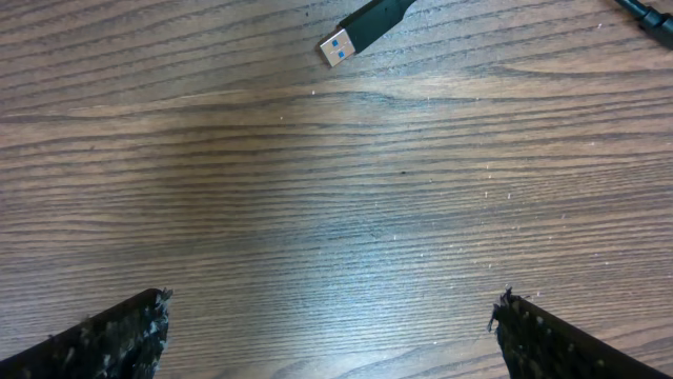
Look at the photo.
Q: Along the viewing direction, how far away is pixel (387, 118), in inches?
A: 6.6 in
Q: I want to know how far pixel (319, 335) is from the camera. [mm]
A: 208 mm
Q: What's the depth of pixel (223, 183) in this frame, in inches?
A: 6.8 in
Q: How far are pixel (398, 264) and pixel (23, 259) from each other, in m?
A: 0.204 m
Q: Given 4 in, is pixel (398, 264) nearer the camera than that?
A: no
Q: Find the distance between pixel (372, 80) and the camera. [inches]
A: 6.3 in
